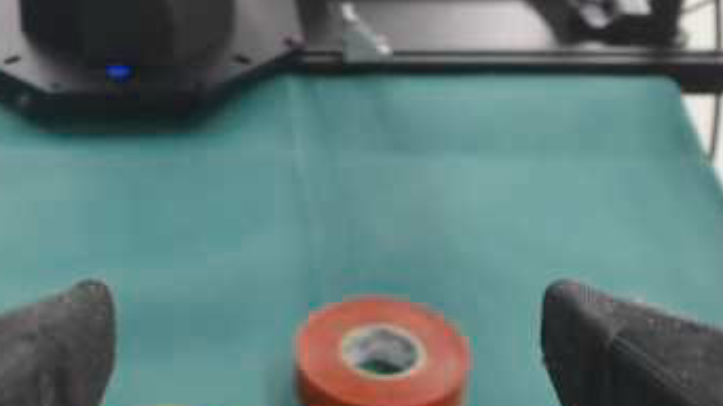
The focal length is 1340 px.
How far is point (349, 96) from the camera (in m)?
0.80
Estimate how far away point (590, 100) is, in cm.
81.3
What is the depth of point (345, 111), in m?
0.78
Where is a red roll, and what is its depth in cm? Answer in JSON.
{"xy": [381, 364], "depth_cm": 58.7}
